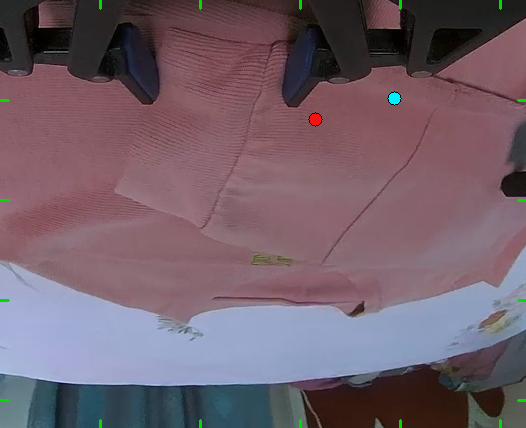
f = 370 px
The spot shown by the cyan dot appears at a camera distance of 18 cm.
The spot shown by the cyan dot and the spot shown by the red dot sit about 4 cm from each other.
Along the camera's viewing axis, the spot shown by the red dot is 17 cm out.
